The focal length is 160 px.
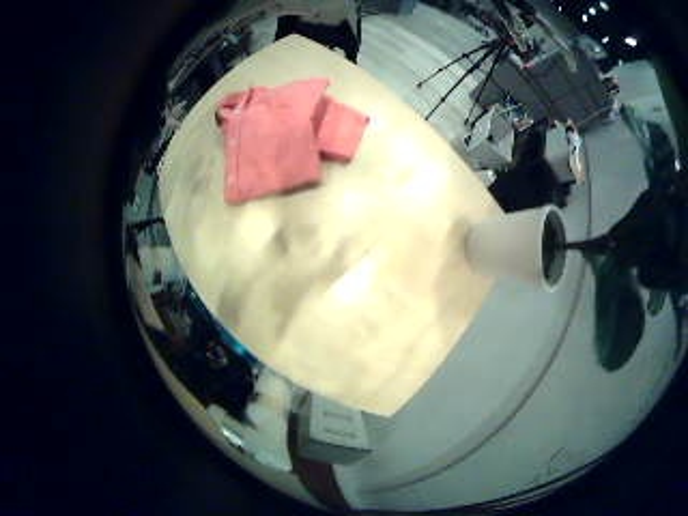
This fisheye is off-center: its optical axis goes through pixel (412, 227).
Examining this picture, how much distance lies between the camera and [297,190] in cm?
28.8

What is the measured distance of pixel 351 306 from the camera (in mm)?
311

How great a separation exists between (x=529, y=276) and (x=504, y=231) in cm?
10.8

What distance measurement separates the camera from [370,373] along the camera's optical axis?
306 mm

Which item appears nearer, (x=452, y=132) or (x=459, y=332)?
(x=459, y=332)

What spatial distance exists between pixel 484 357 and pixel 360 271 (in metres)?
0.793

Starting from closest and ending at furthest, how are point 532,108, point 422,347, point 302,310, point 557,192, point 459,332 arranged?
point 302,310
point 422,347
point 459,332
point 557,192
point 532,108

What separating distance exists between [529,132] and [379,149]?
1.445 metres

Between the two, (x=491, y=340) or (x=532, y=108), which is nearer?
(x=491, y=340)

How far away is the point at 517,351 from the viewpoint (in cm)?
53.1

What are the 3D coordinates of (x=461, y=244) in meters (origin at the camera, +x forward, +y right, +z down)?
(0.426, 0.130, 0.046)

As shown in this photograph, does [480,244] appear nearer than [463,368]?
Yes

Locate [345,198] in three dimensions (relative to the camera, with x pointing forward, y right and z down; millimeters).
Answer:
(324, -144, -60)

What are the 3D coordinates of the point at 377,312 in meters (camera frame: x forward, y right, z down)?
(0.330, -0.080, 0.192)

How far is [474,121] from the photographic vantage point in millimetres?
1418

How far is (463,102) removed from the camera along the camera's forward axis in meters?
1.494

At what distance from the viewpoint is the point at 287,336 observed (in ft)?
0.815

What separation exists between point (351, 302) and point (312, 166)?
0.938ft

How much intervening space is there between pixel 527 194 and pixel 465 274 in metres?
1.033

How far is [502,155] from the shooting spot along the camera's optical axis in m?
1.015

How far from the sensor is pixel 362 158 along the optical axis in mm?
344

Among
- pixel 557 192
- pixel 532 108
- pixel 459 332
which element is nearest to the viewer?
pixel 459 332

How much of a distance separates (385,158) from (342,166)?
103 millimetres
